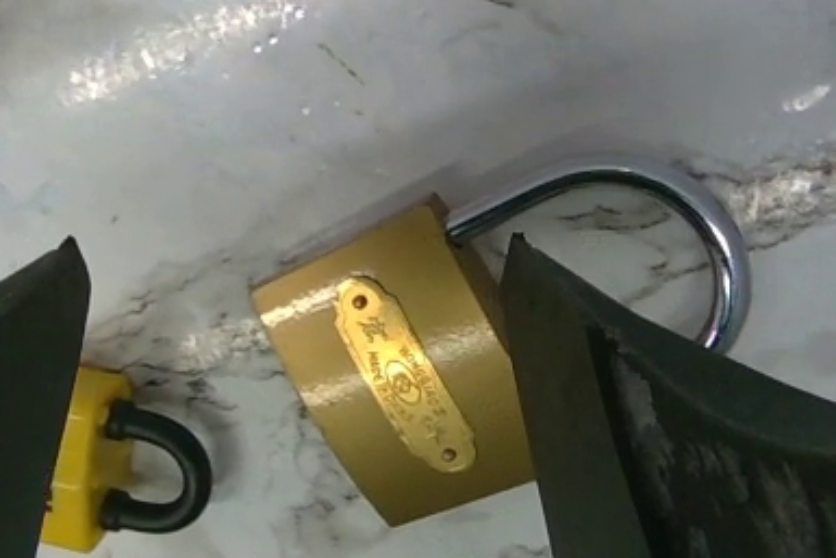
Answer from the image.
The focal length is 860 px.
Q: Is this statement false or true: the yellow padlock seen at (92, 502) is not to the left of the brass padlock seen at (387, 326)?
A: False
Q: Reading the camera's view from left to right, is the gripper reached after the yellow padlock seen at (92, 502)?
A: Yes
